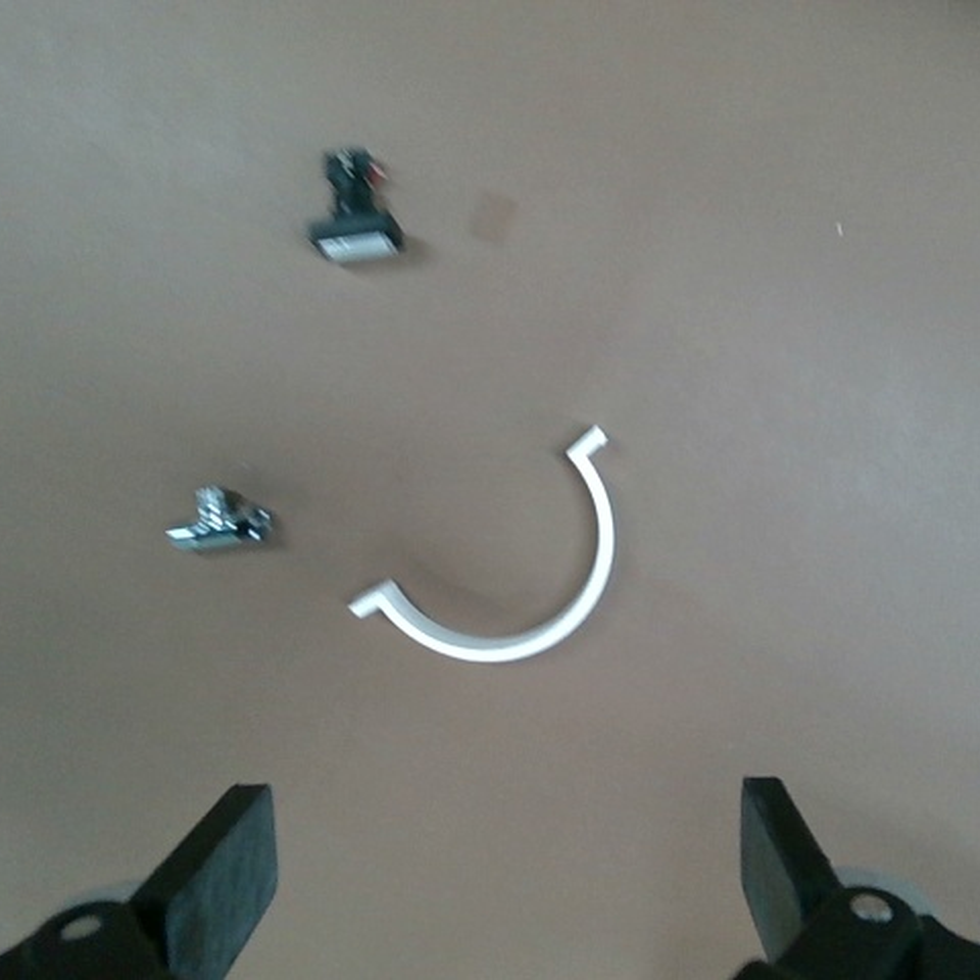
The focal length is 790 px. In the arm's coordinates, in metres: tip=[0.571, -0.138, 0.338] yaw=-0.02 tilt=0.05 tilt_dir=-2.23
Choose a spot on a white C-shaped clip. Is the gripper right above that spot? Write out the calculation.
White C-shaped clip: at (384, 601)
Spot straight below the gripper: (563, 524)
Offset right in the picture ≈ -0.114 m
Offset up in the picture ≈ -0.044 m
Picture right, in the arm's axes = (cos(yaw), sin(yaw)) = (cos(-0.02), sin(-0.02)) = (1.000, -0.020)
Picture up, in the arm's axes = (-sin(yaw), cos(yaw)) = (0.020, 1.000)
Move = offset right × picture right + offset up × picture up = -0.114 × (1.000, -0.020) + (-0.044) × (0.020, 1.000) = (-0.115, -0.042) m
Target = tip + move = (0.571, -0.138) + (-0.115, -0.042) = (0.456, -0.180) m
Length of the move = √((-0.115)² + (-0.042)²) = 0.122 m
Lined up (within 0.02 m)? 0.122 ≥ 0.02, so no
